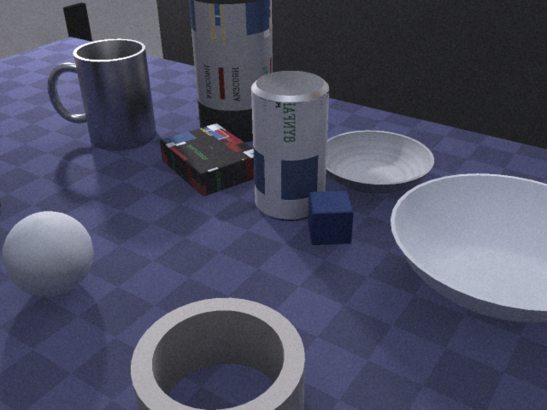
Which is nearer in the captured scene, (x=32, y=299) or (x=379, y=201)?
(x=32, y=299)

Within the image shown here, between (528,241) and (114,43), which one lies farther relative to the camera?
(114,43)

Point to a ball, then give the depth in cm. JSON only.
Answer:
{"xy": [48, 254], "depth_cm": 42.2}

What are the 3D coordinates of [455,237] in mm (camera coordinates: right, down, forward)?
(155, 28, 506)

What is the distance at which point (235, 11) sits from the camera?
0.601m

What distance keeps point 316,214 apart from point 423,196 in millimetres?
94

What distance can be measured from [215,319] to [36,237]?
5.85 inches

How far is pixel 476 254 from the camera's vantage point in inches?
19.35

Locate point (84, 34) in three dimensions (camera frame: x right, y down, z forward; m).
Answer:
(-1.005, -0.906, 3.159)

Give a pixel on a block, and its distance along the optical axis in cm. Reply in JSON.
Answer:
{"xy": [330, 218], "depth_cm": 49.7}

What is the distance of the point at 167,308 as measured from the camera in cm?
44.7

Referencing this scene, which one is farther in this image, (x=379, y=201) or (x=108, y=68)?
(x=108, y=68)

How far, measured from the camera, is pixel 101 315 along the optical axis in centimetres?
44.2

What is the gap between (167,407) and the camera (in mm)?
313

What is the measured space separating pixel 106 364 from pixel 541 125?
730mm

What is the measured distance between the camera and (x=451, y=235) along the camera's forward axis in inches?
19.95

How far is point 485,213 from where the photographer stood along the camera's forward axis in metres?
0.517

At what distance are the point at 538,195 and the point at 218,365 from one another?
0.306 meters

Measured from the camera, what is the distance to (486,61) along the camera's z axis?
0.878 metres
